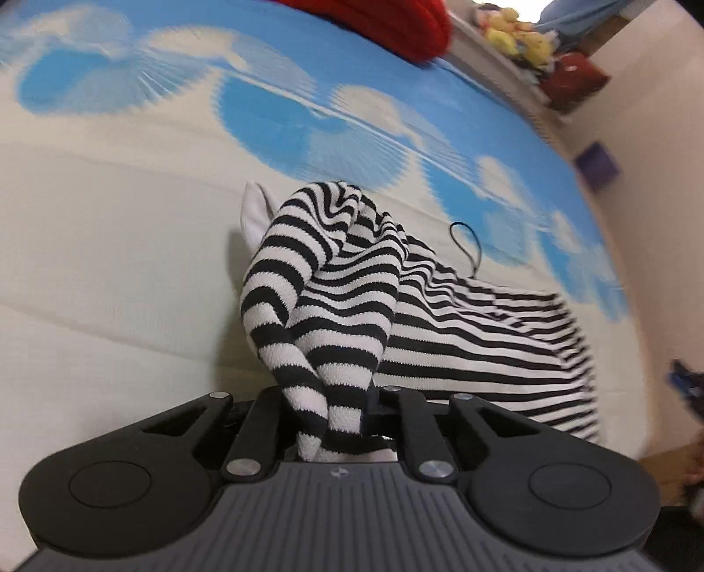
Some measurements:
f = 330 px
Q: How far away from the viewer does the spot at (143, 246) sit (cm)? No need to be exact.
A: 20
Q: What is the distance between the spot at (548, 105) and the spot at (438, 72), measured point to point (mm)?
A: 852
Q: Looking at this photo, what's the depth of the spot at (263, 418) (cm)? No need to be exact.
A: 8
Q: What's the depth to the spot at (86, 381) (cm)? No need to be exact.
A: 15
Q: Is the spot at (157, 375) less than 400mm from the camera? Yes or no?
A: yes
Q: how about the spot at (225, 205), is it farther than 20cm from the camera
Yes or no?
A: yes
